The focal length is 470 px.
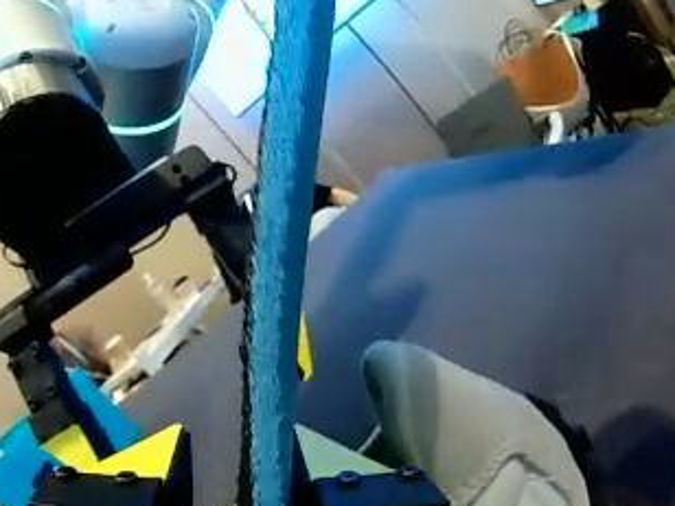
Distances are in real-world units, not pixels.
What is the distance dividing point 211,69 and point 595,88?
6.078 ft

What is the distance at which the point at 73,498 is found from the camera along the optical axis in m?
0.067

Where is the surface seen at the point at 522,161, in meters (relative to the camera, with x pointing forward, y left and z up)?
(0.500, -0.218, 0.103)

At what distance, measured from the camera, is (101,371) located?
1.876m

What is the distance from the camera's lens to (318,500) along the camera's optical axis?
78 mm

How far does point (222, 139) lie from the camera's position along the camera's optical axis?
2114 mm

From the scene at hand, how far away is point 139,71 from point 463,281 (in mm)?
306

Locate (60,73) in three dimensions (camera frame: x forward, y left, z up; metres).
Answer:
(0.146, 0.104, 0.071)

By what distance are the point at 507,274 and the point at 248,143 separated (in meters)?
1.883

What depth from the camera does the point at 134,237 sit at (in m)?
0.188

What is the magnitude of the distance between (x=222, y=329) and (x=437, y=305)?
57.1 cm

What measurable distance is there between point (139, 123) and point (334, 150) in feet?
5.764

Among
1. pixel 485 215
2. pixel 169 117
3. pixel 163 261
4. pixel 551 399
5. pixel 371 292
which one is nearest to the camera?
pixel 551 399

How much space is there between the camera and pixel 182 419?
560mm

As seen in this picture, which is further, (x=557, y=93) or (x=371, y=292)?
(x=557, y=93)

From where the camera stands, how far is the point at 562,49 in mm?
1495

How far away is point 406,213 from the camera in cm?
66.6

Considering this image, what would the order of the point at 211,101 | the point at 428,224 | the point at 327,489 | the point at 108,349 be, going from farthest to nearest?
the point at 211,101, the point at 108,349, the point at 428,224, the point at 327,489

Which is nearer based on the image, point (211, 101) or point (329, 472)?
point (329, 472)

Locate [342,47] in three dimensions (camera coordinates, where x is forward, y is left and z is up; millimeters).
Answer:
(1960, -56, 926)

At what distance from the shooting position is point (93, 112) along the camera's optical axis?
15.0 centimetres
